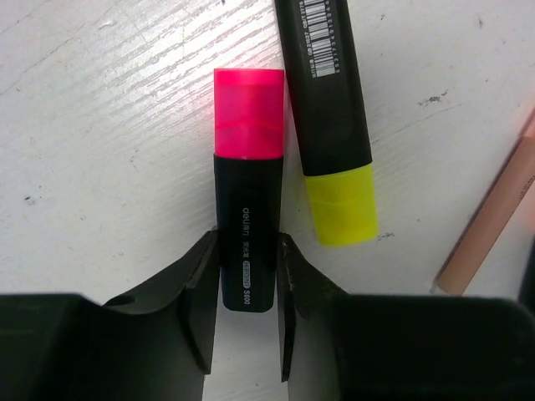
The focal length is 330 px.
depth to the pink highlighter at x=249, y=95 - 11.6cm
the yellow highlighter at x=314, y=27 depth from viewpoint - 11.2cm
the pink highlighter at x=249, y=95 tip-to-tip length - 10.2cm
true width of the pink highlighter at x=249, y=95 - 2.6cm
